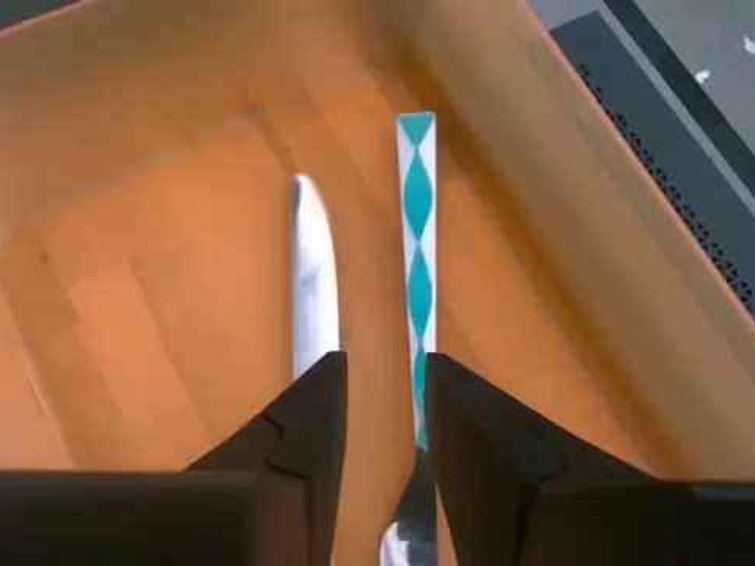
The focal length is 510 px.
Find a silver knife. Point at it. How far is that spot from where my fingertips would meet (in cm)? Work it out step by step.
Where the fingertips would meet: at (393, 373), depth ≈ 10.9 cm
Silver knife: at (312, 291), depth ≈ 17.3 cm
Forward = object depth − fingertip depth = 17.3 − 10.9 = 6.4 cm
Right of the fingertips ≈ -2.1 cm
Down from the fingertips ≈ -1.7 cm
Straight-line distance = √(forward² + right² + down²) = √(6.4² + (-2.1)² + (-1.7)²) = 6.9 cm
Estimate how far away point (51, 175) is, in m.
0.166
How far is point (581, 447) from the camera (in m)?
0.066
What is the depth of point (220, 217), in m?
0.186
